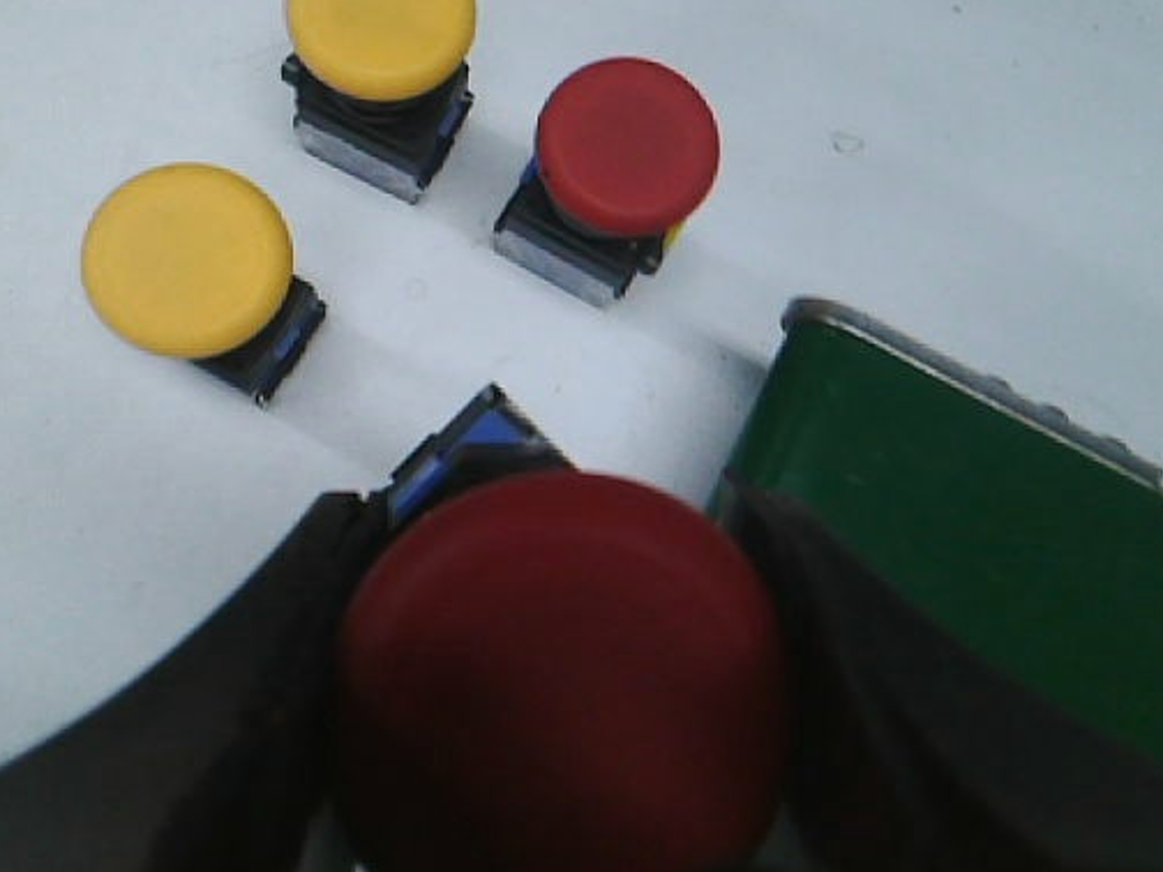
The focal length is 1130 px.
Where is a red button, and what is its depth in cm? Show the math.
Pixel: (559, 681)
Endpoints: (335, 686), (783, 686)
Size in pixels = 783 - 335 = 448 px
Actual size ~ 3.8 cm
Depth = focal length * actual size / size in pixels = 1130 * 3.8 / 448 = 9.6 cm
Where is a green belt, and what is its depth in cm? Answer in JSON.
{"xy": [1007, 545], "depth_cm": 22.8}
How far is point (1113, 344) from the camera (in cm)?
31.7
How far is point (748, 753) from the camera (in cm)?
9.5
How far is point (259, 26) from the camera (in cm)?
30.4
